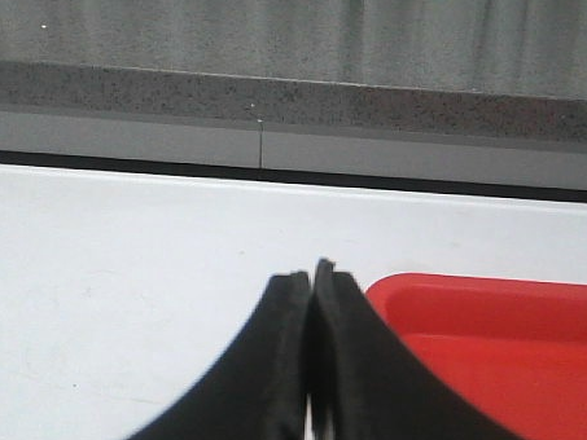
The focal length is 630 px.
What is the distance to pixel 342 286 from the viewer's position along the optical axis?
0.381 ft

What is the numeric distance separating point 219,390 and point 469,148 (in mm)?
505

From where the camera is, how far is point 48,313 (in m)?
0.41

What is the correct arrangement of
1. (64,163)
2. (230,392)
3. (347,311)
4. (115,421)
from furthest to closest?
(64,163) → (115,421) → (347,311) → (230,392)

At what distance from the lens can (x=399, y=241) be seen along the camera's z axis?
499 millimetres

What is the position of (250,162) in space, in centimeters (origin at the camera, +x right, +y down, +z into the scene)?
(-3.9, -5.2, 57.5)

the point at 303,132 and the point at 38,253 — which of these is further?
the point at 303,132

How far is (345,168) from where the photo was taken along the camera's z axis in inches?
22.54

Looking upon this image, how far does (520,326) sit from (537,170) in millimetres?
210

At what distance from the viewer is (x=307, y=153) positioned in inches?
22.29

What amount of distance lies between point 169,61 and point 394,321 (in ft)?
1.00

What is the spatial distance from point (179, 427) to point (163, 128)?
1.672ft

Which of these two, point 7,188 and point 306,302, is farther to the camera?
point 7,188

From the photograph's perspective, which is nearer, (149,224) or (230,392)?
(230,392)

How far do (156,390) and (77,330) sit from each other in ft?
0.23

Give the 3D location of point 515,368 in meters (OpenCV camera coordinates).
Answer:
(0.130, 0.087, 0.380)

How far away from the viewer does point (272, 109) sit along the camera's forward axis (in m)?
0.53

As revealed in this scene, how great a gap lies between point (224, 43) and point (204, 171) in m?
0.13

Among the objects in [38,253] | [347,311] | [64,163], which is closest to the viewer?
[347,311]

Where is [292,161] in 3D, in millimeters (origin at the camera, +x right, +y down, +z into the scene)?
(-1, -53, 572)

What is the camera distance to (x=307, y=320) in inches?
4.38

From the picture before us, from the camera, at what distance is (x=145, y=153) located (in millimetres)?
577

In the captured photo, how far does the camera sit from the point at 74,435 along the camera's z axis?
328 millimetres
